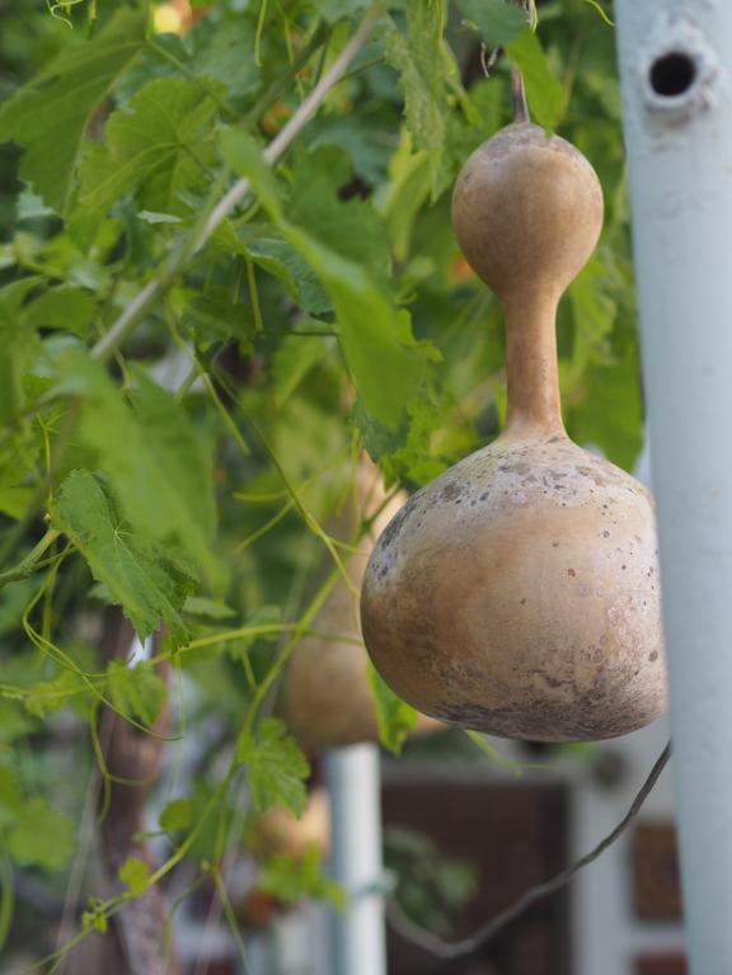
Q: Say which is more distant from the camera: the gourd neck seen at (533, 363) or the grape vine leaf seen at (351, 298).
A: gourd neck
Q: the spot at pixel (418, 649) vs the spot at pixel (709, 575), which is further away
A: spot at pixel (418, 649)
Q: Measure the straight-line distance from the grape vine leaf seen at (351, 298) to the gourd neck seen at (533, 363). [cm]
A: 28.3
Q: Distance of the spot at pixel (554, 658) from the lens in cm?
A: 93.0
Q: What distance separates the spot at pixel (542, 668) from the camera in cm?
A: 93.1
